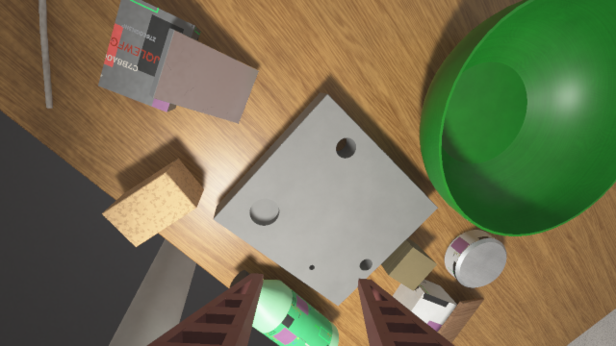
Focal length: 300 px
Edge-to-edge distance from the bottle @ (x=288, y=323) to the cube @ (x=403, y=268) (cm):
11.1
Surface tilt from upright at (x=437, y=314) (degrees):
90
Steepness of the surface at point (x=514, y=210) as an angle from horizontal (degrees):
71
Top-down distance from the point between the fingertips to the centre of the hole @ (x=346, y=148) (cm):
8.5
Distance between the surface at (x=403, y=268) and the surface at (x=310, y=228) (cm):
14.1
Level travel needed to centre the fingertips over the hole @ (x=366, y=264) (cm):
20.0
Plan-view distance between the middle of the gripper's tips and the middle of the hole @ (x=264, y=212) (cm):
7.3
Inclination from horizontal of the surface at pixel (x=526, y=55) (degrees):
35
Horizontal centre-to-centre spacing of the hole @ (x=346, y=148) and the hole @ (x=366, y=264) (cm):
16.5
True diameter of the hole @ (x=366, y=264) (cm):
1.8
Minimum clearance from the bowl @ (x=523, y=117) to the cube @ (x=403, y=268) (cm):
7.2
